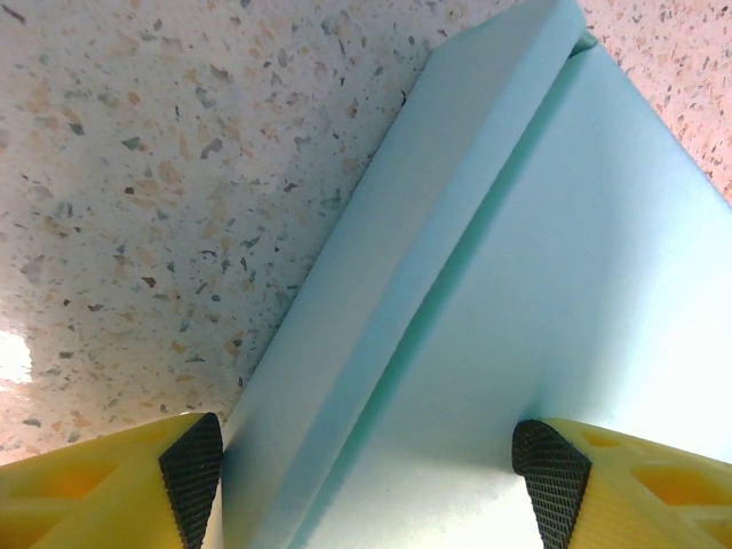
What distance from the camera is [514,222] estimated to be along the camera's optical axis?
7.7 centimetres

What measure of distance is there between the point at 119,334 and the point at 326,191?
5.2 cm

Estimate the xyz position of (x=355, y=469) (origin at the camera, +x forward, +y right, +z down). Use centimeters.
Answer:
(8.2, -0.2, 3.6)

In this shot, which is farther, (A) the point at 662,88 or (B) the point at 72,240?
(A) the point at 662,88

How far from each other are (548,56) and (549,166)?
17 mm

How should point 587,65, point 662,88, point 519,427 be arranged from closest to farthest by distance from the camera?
point 587,65 < point 519,427 < point 662,88

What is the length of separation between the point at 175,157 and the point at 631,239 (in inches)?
3.59

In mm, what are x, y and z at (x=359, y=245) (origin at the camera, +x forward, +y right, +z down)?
(86, -1, -6)

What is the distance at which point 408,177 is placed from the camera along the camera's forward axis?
82mm

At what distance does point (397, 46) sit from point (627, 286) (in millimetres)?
70

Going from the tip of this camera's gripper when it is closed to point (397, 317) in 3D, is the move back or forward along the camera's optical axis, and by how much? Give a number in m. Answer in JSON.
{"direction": "back", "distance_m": 0.021}

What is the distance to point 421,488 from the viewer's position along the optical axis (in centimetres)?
9.0

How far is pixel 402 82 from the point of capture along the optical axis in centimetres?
9.8

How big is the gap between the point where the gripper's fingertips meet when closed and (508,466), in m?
0.032

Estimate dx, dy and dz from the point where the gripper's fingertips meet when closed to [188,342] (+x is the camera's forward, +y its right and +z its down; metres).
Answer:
(0.003, -0.040, -0.019)

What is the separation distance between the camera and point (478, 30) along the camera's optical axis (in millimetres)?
84

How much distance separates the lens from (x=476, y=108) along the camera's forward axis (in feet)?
0.241

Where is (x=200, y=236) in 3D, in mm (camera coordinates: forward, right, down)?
(91, -34, -8)

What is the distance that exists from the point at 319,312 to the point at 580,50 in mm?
64

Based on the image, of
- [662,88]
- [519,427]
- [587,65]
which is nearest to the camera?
[587,65]

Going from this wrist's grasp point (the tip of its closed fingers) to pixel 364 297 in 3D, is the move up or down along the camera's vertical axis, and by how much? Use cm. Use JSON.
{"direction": "up", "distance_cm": 3.0}

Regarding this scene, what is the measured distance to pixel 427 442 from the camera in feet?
0.284

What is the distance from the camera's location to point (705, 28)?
0.128 m

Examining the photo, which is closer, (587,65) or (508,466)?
(587,65)

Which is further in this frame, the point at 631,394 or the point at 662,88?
the point at 662,88

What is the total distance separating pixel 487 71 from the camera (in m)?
0.076

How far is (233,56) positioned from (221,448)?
7.8cm
